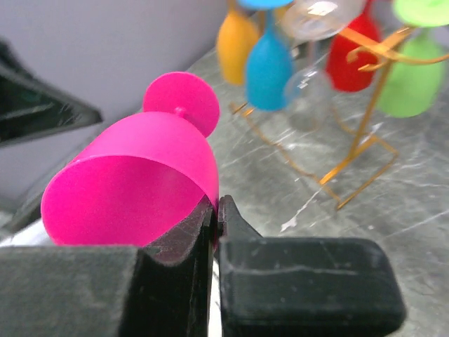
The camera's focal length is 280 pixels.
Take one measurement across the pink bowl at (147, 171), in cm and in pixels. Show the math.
Physical span ≈ 9.0 cm
Edge pixels: (46, 229), (207, 143)
Apparent span = sqrt((207 - 46)^2 + (229 - 143)^2) = 183 px
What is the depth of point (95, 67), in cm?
65.2
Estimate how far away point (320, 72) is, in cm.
37.3
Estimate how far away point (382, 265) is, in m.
0.033
